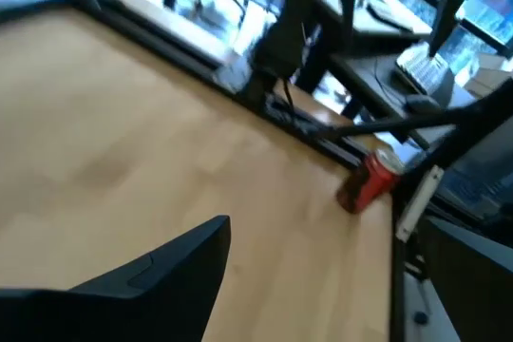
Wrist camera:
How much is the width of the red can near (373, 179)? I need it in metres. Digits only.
0.055

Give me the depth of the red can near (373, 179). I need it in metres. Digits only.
0.499

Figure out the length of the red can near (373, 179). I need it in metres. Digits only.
0.130

